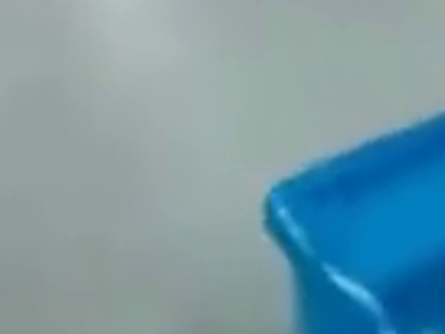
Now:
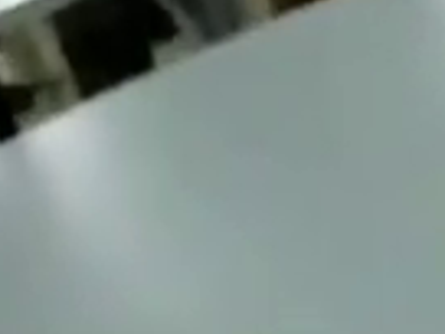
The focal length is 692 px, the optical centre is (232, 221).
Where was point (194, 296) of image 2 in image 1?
[227, 25]
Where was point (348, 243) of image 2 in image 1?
[392, 4]
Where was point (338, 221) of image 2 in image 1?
out of view
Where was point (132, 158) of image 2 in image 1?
out of view
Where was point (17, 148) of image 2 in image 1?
out of view
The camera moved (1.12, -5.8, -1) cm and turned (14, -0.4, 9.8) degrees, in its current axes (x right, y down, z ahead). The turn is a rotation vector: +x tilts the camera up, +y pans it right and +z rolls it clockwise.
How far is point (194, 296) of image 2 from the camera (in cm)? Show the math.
Same point in image 1: (227, 25)
Lens distortion: too large to triangulate
Estimated depth ~ 40.3 cm
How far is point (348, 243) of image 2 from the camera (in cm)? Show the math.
Same point in image 1: (392, 4)
Lens distortion: too large to triangulate
Estimated depth ~ 40.7 cm
